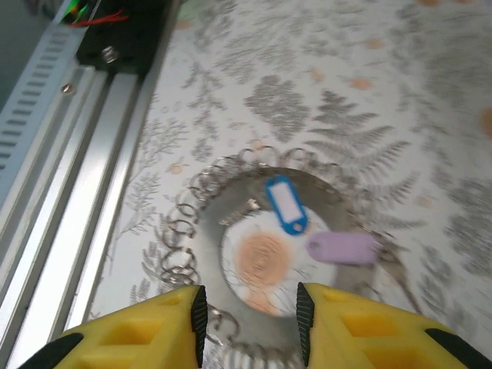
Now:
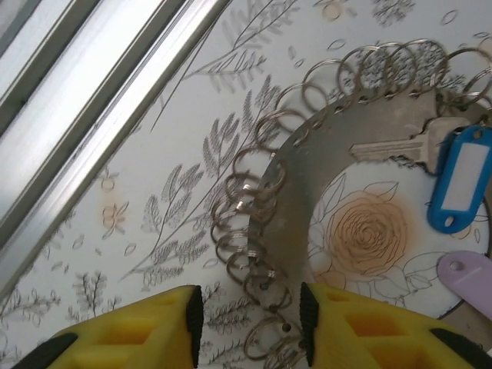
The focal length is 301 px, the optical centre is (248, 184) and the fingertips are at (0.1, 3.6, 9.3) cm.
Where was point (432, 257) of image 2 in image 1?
[303, 250]
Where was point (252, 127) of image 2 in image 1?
[164, 241]
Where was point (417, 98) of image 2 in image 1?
[238, 181]
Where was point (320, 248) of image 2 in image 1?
[238, 284]
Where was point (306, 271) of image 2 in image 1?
[238, 303]
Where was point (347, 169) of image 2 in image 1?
[226, 233]
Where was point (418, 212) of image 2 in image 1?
[278, 232]
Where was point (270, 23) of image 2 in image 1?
[149, 191]
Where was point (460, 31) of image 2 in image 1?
[239, 145]
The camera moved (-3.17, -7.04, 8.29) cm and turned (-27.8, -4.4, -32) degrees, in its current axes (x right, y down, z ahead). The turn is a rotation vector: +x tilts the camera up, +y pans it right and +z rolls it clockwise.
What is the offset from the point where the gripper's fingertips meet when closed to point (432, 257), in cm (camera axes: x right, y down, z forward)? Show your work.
In image 1: (303, 250)
Lens distortion: small
With the camera's turn undone = (303, 250) rotated by (27.8, 4.4, 32) degrees = (322, 135)
Parallax in y = 135 - 257 = -122 px
Pixels from centre = 135 - 184 = -49 px
Depth = (focal length * move down - pixels from centre * move ahead) / parallax = (301 * (-7.04) - (-49) * 8.29) / (-122) = (-2119.04 - (-406.21)) / (-122) = -1712.83 / (-122) = 14.0 cm
Right of the camera: about 8.7 cm
Down from the camera: about 3.5 cm
Offset = (right, down, depth) - fingertips = (8.7, 3.5, 14.0) - (0.1, 3.6, 9.3) = (8.6, -0.1, 4.7) cm
Would the fingertips close on that exact spot? no
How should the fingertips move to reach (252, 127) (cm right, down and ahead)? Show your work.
In image 1: (164, 241)
Lens distortion: small
With the camera's turn undone = (164, 241) rotated by (27.8, 4.4, 32) degrees = (207, 49)
Parallax in y = 49 - 127 = -78 px
Pixels from centre = 49 - 184 = -135 px
Depth = (focal length * move down - pixels from centre * move ahead) / parallax = (301 * (-7.04) - (-135) * 8.29) / (-78) = (-2119.04 - (-1119.15)) / (-78) = -999.89 / (-78) = 12.8 cm
Right of the camera = (x - centre x) * depth / focal length = (252 - 248) * 12.8 / 301 = 0.2 cm
Down from the camera = (y - centre y) * depth / focal length = (127 - 184) * 12.8 / 301 = -2.4 cm
Offset = (right, down, depth) - fingertips = (0.2, -2.4, 12.8) - (0.1, 3.6, 9.3) = (0.1, -6.0, 3.5) cm
Would the fingertips close on that exact spot? no
